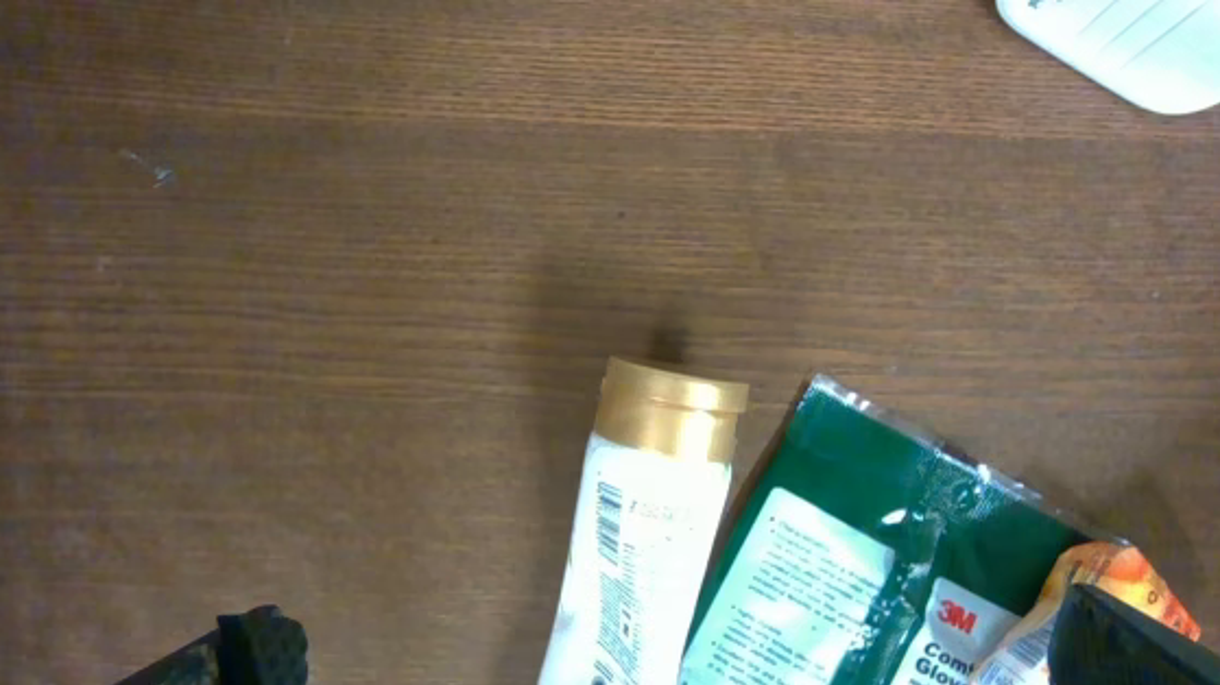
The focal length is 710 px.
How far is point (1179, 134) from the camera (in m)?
0.27
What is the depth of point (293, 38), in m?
0.26
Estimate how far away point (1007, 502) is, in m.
0.27
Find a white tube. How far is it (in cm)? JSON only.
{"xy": [658, 470], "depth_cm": 21.7}
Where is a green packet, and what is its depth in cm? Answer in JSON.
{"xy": [880, 574], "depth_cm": 26.1}
